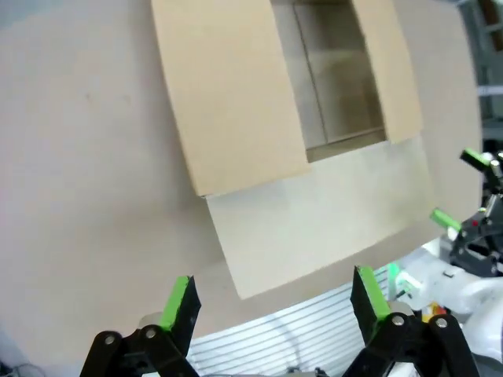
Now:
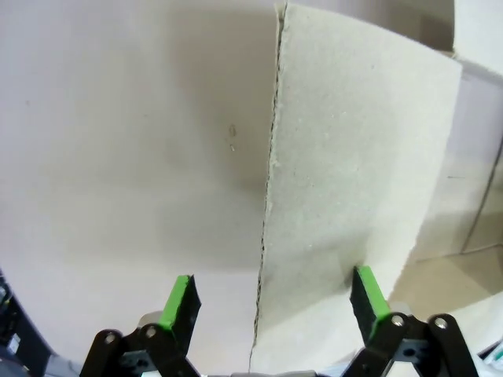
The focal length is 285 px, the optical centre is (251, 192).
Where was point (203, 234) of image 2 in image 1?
[89, 173]
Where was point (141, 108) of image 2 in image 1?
[41, 103]
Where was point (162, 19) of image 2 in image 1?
[45, 56]
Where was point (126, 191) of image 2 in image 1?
[40, 156]
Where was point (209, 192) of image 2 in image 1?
[85, 140]
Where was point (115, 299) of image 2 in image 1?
[50, 259]
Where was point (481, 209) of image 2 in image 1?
[318, 99]
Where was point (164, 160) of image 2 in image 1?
[57, 129]
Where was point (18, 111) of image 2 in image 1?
out of view
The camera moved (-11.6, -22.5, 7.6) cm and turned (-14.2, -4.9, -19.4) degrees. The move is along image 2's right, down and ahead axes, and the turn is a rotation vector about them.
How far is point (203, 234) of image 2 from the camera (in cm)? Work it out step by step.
Same point in image 1: (89, 173)
Lens distortion: too large to triangulate
Depth ≈ 27.5 cm
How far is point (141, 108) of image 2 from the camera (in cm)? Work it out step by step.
Same point in image 1: (41, 103)
Lens distortion: too large to triangulate
Depth ≈ 21.2 cm
